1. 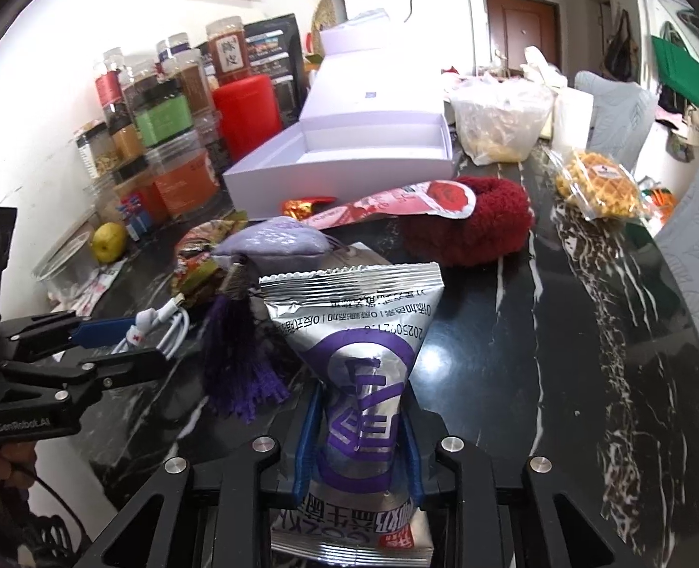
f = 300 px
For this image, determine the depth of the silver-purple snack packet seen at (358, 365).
8.8cm
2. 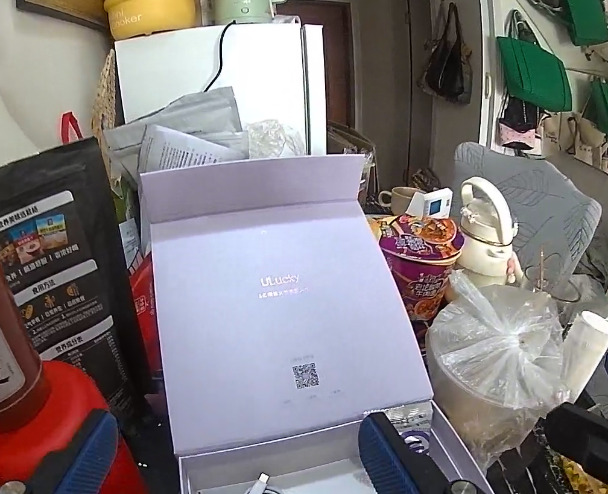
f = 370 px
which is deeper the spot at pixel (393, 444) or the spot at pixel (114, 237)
the spot at pixel (114, 237)
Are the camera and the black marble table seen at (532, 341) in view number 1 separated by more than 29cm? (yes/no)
no
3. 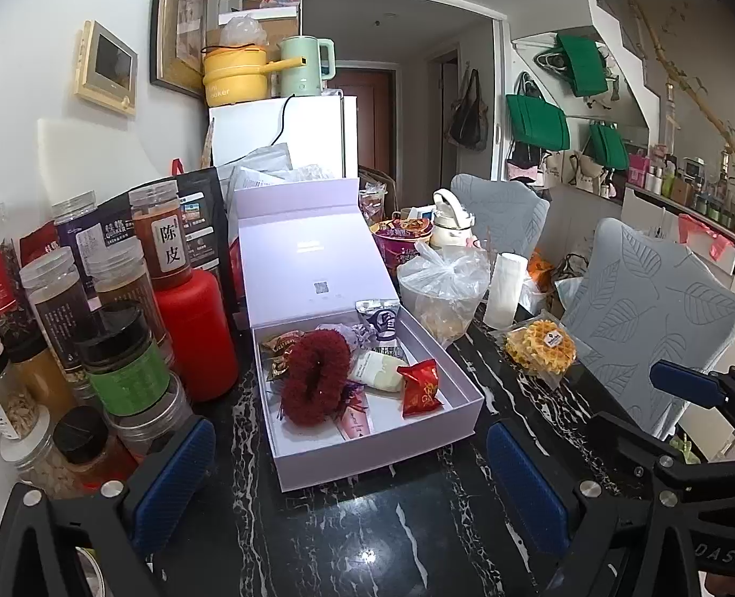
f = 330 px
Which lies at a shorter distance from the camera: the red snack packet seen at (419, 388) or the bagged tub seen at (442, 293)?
the red snack packet
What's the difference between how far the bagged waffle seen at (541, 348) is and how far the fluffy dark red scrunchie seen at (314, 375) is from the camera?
7.2cm
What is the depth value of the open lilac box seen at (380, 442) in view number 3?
28.7cm
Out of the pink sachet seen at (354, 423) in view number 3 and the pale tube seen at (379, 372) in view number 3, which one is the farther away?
the pale tube
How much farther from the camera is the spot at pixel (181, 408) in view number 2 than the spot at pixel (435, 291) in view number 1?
14.7cm
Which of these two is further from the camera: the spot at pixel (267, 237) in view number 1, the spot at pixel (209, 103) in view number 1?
the spot at pixel (209, 103) in view number 1
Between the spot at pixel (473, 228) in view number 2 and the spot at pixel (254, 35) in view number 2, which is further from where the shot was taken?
the spot at pixel (254, 35) in view number 2
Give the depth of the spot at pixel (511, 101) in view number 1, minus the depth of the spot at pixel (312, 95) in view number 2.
-61.9cm
